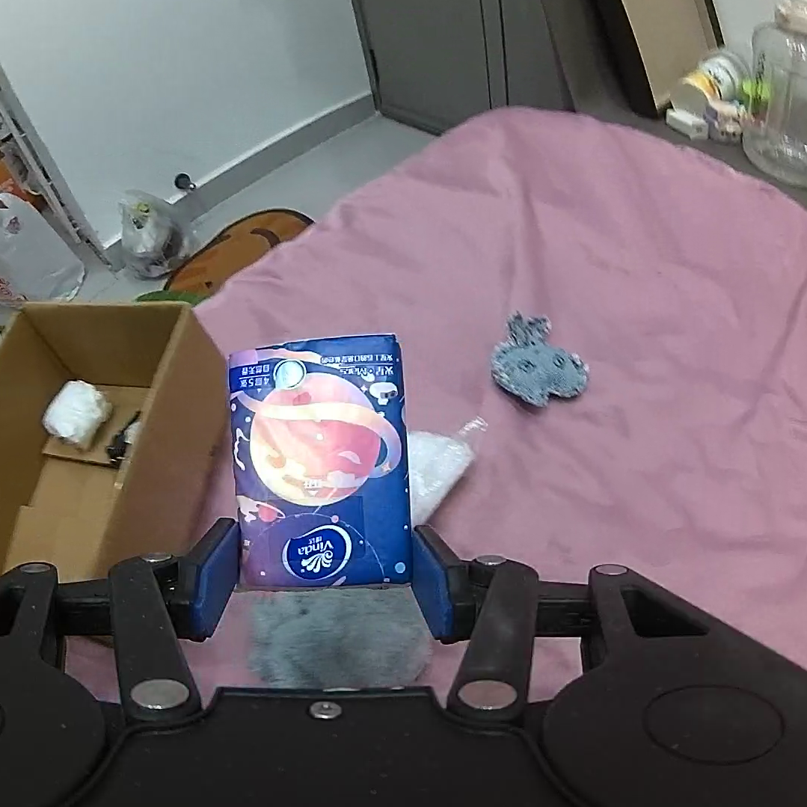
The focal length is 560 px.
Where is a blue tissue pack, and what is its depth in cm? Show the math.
Position in the image: (321, 460)
Endpoints: (312, 338), (330, 586)
Span in pixels = sqrt((330 - 312)^2 + (586 - 338)^2) = 249 px
Physical span: about 6.2 cm
Distance from the camera = focal length * physical span / span in pixels = 560 * 6.2 / 249 = 13.9 cm
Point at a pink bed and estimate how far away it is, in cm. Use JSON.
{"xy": [646, 505], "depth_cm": 26.8}
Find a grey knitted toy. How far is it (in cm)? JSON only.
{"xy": [538, 370], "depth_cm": 32.0}
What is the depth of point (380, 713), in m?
0.06
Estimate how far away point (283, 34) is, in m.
1.20
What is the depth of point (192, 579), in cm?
9.8
